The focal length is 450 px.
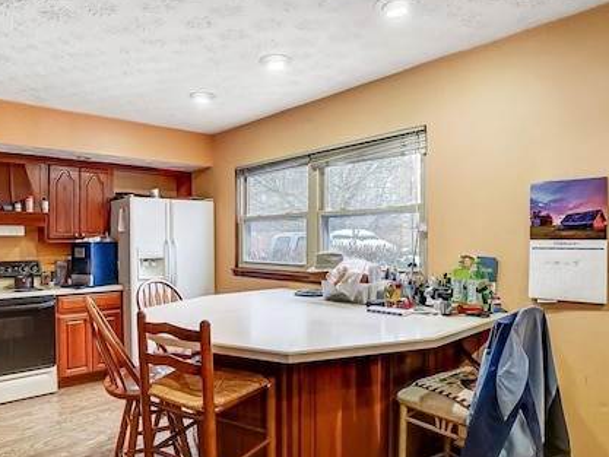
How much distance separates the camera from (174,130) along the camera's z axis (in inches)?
177

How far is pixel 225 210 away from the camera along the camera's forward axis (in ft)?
15.1

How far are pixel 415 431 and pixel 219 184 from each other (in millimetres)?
3155

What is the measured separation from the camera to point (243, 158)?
438 cm

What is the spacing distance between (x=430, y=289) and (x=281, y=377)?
3.86 feet

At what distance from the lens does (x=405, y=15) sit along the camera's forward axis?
7.54 feet

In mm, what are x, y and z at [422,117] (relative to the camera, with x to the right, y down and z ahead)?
(752, -709, 2953)

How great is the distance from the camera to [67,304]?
152 inches

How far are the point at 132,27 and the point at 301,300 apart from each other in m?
1.90

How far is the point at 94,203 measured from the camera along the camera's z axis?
4.38 metres

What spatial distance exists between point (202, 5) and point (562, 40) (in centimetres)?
181

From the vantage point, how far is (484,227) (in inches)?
104

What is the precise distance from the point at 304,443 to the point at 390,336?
63cm

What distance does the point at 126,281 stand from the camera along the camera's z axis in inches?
163

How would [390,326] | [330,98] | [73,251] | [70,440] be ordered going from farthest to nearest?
[73,251]
[330,98]
[70,440]
[390,326]

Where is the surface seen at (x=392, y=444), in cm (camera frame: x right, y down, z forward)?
(43, 106, 219)

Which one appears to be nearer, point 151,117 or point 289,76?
point 289,76

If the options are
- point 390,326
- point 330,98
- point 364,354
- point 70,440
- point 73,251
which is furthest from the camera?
point 73,251

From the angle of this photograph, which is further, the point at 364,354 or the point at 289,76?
the point at 289,76

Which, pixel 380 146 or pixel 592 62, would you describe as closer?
pixel 592 62

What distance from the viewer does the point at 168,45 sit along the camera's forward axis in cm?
260

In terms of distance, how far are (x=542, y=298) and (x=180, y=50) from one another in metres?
2.43

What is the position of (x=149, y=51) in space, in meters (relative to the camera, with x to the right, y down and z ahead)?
(-0.93, -1.05, 2.67)
